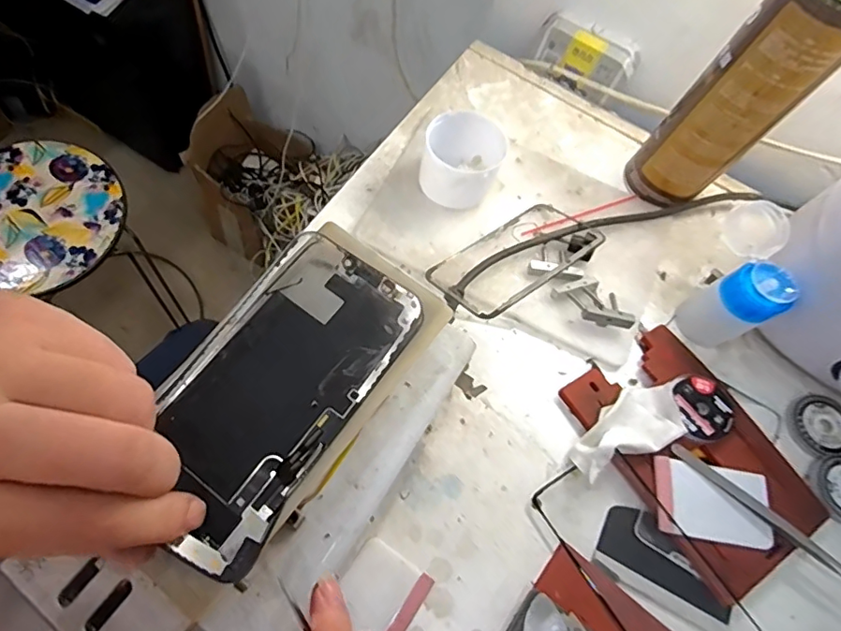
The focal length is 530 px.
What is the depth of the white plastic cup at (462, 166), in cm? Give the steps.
Edge pixels: (462, 110), (462, 210)
Real size ≈ 8.4 cm
Apparent size = 210 - 110 = 100 px
Distance from the camera = focal length * real size / apparent size = 530 * 8.4 / 100 = 44.5 cm
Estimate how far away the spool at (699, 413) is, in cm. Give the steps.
Edge pixels: (701, 375), (701, 442)
Real size ≈ 5.0 cm
Apparent size = 442 - 375 = 67 px
Distance from the camera = focal length * real size / apparent size = 530 * 5.0 / 67 = 39.6 cm
